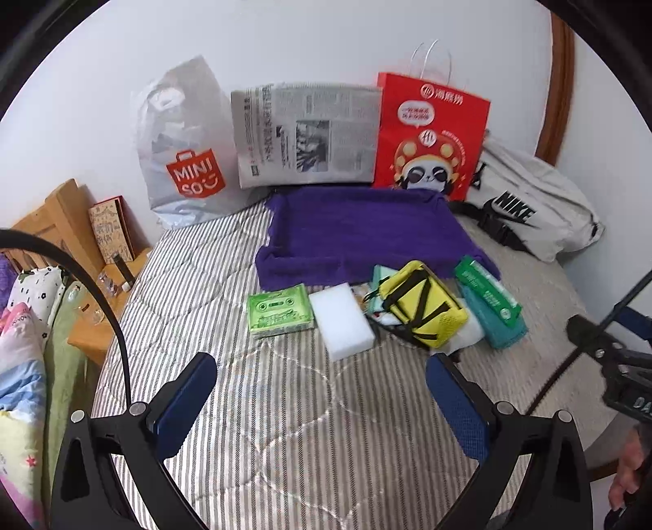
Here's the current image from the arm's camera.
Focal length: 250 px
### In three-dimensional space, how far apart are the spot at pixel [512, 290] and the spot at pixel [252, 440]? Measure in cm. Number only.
44.9

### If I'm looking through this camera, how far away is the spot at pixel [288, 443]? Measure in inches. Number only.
8.2

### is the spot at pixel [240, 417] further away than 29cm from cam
No.

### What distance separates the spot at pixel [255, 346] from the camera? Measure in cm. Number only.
28.4

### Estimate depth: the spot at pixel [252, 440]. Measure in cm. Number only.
20.9

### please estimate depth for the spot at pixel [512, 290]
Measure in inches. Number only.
13.6

